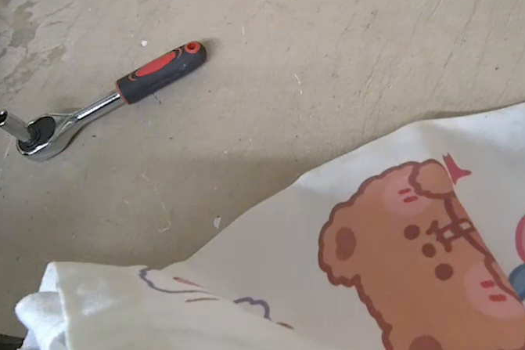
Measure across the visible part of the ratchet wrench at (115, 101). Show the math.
Real size ~ 12.8 cm
Edge pixels: (14, 139), (186, 75)
Size in pixels = sqrt((186 - 14)**2 + (139 - 75)**2) = 184 px
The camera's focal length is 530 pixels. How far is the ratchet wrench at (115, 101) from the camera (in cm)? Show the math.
Distance = focal length * real size / size in pixels = 530 * 12.8 / 184 = 36.9 cm
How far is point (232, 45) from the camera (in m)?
0.39
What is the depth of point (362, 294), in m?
0.27
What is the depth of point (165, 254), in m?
0.34
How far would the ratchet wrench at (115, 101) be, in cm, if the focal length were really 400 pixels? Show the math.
Distance = focal length * real size / size in pixels = 400 * 12.8 / 184 = 27.8 cm
